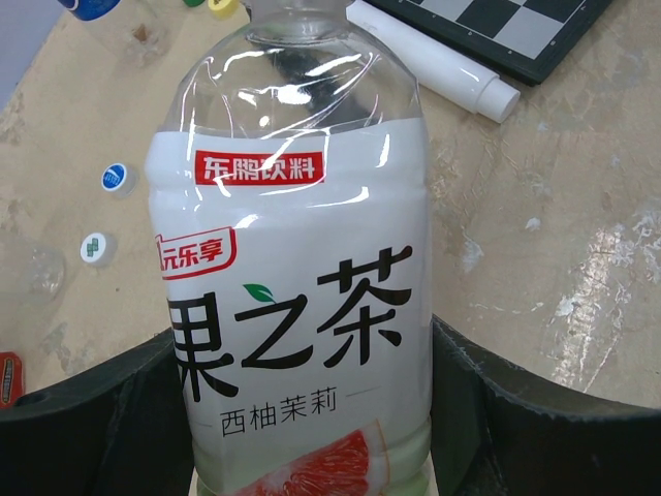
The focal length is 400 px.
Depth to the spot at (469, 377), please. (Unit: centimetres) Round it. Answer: 9 cm
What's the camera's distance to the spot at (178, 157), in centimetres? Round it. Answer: 8 cm
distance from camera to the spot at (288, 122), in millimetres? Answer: 85 mm
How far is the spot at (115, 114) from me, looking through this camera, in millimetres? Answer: 423 mm
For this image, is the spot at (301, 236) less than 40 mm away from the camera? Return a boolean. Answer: false
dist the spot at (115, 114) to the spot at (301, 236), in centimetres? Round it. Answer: 43 cm
